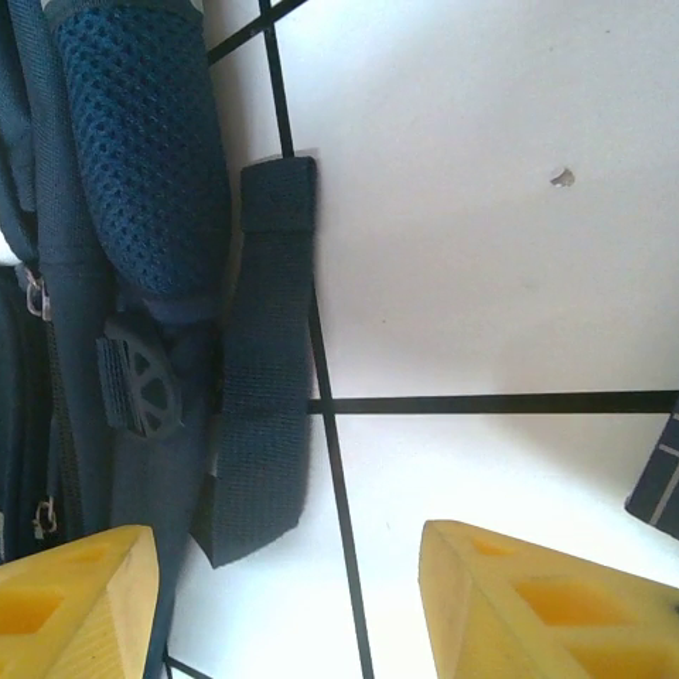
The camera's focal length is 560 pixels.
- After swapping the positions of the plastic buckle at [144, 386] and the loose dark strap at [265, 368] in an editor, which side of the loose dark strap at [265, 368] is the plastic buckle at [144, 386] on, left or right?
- Right
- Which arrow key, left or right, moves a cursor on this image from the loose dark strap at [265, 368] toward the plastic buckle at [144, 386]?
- Left
